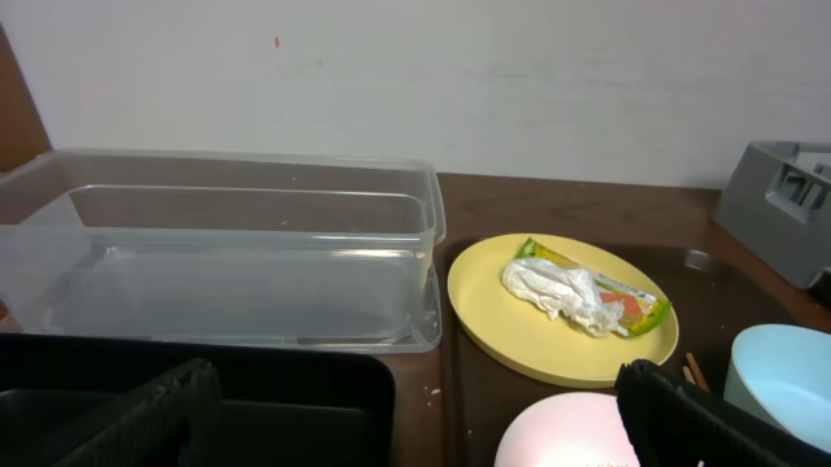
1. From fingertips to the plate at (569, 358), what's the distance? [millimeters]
256 millimeters
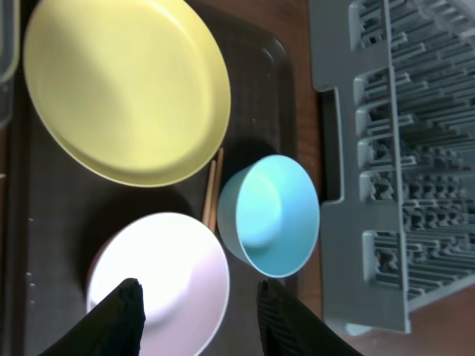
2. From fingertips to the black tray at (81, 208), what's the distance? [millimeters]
188 millimeters
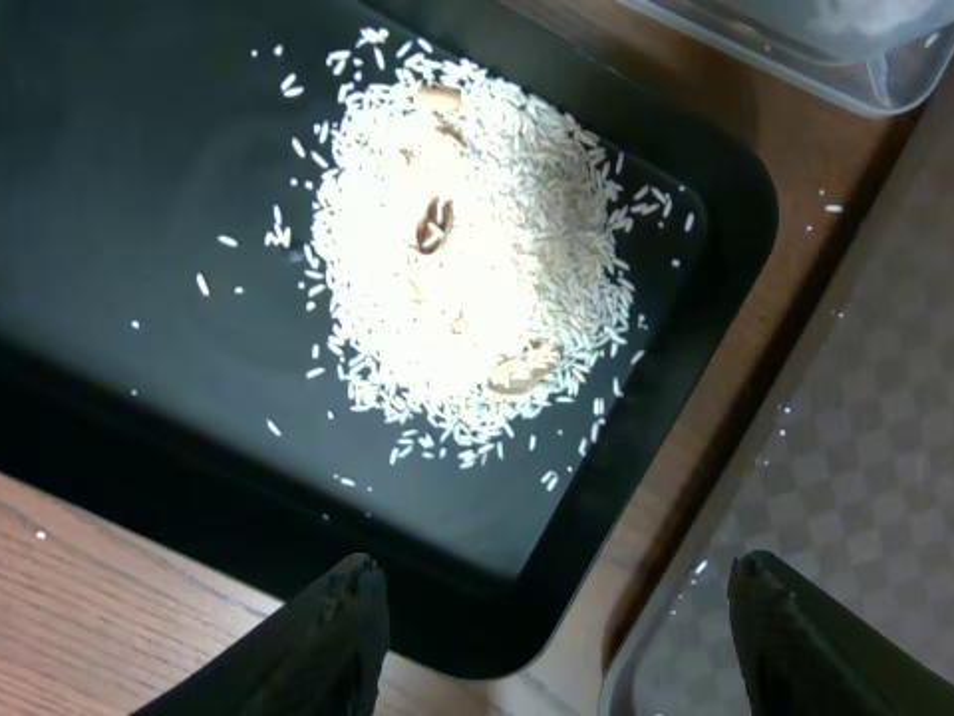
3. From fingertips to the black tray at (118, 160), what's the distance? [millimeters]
213 millimeters
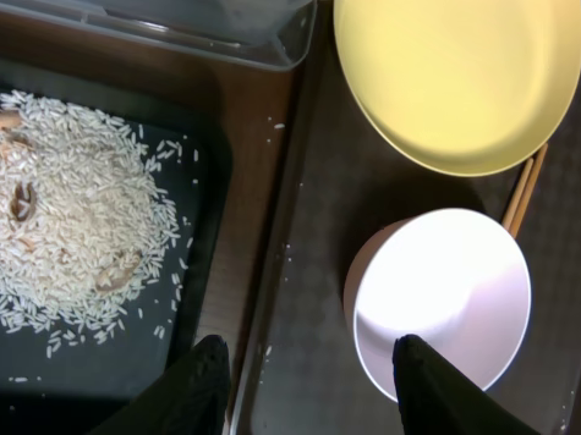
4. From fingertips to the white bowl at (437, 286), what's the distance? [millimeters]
202 millimeters
